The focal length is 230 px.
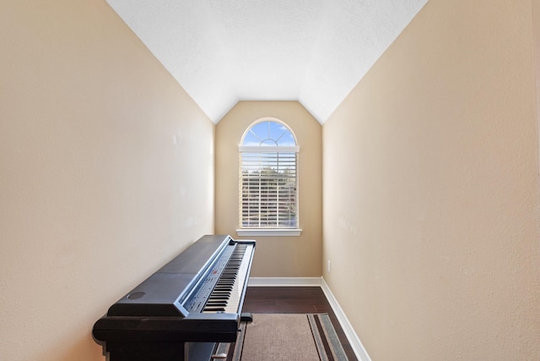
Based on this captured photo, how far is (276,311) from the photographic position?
2434 millimetres

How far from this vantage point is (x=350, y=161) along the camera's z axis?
2012mm

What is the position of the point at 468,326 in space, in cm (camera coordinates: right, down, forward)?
(68, 50, 80)

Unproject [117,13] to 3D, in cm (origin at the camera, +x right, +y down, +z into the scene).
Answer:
(-69, -76, 106)

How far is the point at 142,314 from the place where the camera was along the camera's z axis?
0.98 meters

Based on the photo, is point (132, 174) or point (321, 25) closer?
point (132, 174)

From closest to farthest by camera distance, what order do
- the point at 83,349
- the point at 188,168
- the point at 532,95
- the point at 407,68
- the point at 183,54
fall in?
the point at 532,95 → the point at 83,349 → the point at 407,68 → the point at 183,54 → the point at 188,168

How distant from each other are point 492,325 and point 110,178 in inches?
58.5

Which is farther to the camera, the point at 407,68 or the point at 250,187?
the point at 250,187

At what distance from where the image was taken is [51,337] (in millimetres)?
746

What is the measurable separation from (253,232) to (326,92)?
1870 millimetres

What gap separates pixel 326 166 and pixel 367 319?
165cm

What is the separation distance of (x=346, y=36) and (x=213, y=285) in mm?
1771

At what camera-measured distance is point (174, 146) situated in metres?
1.72

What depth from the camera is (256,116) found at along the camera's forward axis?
3.11 meters

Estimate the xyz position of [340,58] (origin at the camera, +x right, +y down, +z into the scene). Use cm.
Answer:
(53, -91, 175)

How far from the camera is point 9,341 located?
0.63 metres

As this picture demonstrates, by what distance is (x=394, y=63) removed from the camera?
51.0 inches

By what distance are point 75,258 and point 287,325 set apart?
6.27 ft

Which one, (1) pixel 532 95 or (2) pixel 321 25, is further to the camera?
(2) pixel 321 25

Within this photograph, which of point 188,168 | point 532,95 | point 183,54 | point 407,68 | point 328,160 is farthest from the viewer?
point 328,160

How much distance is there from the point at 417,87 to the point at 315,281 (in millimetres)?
2623

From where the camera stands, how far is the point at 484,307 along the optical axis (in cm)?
74
